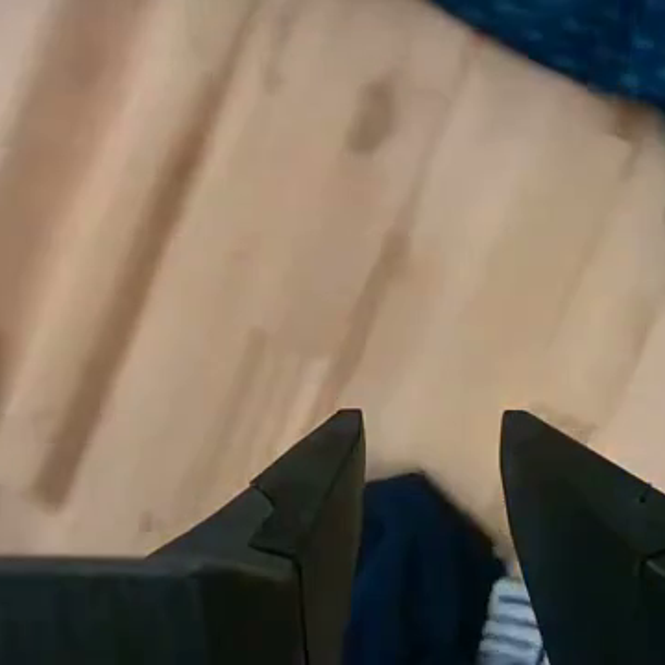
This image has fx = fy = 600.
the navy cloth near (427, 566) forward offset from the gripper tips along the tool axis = 10 cm
